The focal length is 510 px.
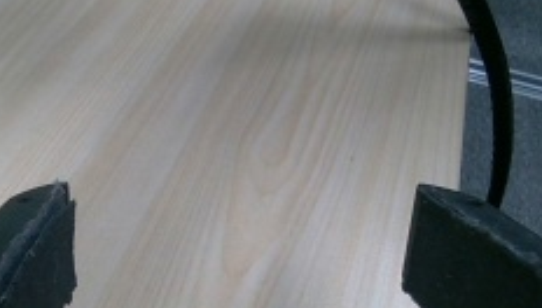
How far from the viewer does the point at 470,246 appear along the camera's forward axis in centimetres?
8.8

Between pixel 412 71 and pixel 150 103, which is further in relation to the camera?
pixel 412 71

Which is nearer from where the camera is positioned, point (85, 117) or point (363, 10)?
point (85, 117)

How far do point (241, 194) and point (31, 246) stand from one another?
0.116 meters

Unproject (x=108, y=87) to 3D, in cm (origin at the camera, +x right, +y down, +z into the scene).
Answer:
(-7.1, -2.9, 21.5)

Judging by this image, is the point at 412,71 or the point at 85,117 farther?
the point at 412,71

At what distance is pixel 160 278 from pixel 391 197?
9.1 cm

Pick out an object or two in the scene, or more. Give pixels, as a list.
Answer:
- black cable (487, 54)

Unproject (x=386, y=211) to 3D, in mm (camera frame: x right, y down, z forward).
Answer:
(41, 21, 191)

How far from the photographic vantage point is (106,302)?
5.94 inches

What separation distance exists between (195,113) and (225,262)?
0.235 ft

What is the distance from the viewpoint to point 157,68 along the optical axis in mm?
227

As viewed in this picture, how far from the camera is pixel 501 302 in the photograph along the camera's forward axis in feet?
0.263

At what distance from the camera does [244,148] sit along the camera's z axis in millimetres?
202

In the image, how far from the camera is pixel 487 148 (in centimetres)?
117.4

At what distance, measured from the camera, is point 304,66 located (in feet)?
0.792

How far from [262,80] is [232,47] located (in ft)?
0.087

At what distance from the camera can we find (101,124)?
200mm
